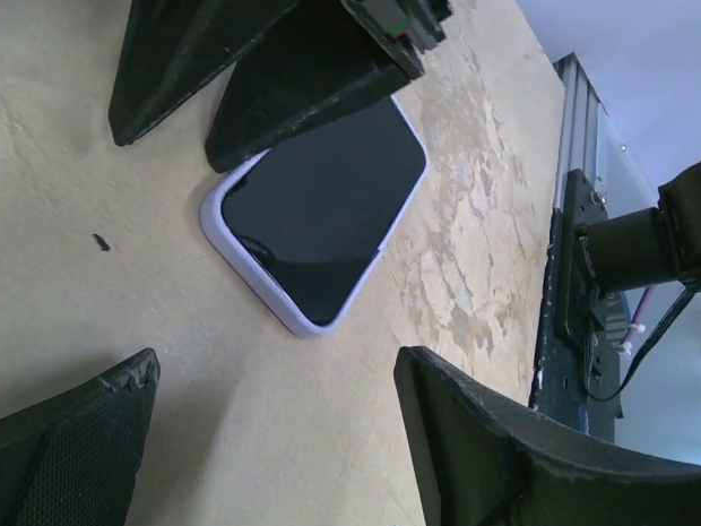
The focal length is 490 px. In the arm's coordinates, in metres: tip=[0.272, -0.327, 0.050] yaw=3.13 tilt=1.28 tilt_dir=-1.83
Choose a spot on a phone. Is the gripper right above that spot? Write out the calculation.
Phone: at (303, 212)
Going straight down, the gripper lands at: (221, 374)
Error right in the image ≈ 0.030 m
Error up in the image ≈ 0.073 m
Image right, in the arm's axes = (cos(yaw), sin(yaw)) = (cos(3.13), sin(3.13)) = (-1.000, 0.012)
Image up, in the arm's axes = (-sin(yaw), cos(yaw)) = (-0.012, -1.000)
Move = error right · image right + error up · image up = 0.030 · (-1.000, 0.012) + 0.073 · (-0.012, -1.000) = (-0.031, -0.073) m
Goal = tip + move = (0.272, -0.327) + (-0.031, -0.073) = (0.241, -0.400) m
Distance to move = √((-0.031)² + (-0.073)²) = 0.079 m
Lined up (within 0.02 m)? 0.079 ≥ 0.02, so no
